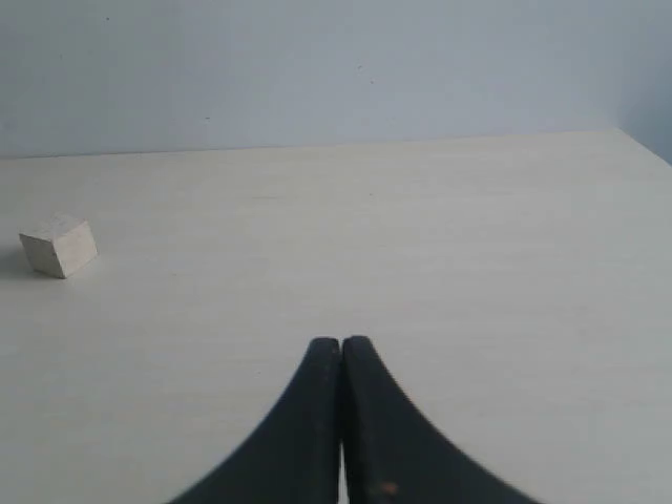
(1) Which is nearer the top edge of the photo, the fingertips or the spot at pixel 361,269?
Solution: the spot at pixel 361,269
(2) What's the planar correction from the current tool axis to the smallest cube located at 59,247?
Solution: left: 22.8 centimetres / down: 9.1 centimetres
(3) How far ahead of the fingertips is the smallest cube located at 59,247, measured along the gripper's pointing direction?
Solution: approx. 30.7 centimetres
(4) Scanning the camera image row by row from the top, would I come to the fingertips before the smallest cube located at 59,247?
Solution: no
